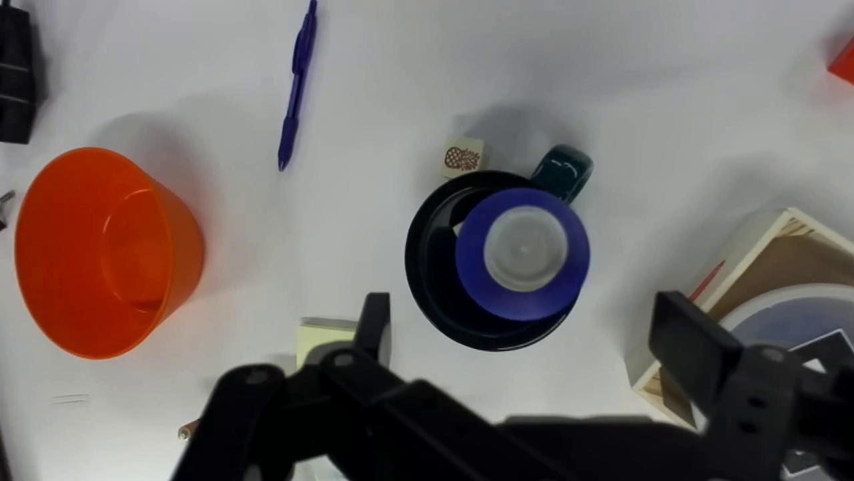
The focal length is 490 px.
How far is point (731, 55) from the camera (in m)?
0.317
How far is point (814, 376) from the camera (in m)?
0.115
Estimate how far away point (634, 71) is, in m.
0.336
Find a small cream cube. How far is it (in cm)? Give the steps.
Position in the image: (467, 152)
Edge pixels: (443, 155), (488, 162)
Span in the image = sqrt((488 - 443)**2 + (162 - 155)**2) = 46 px
Actual span ~ 3.2 cm
Distance from the camera = focal length * actual span / span in the image = 490 * 3.2 / 46 = 34.1 cm
